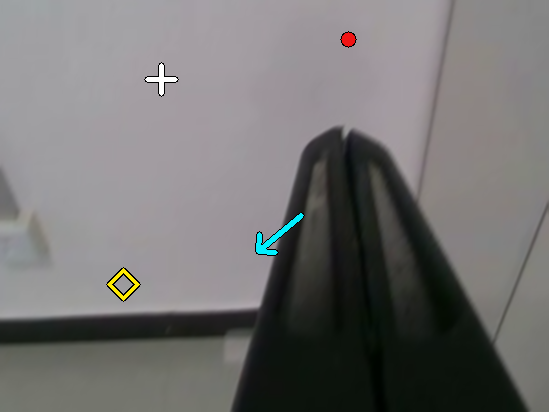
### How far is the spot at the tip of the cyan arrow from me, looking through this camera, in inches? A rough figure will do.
35 in.

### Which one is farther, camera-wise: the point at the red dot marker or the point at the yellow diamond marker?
The point at the yellow diamond marker.

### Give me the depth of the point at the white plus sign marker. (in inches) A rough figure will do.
27 in.

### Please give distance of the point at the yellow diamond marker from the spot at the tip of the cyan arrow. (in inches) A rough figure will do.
9 in.

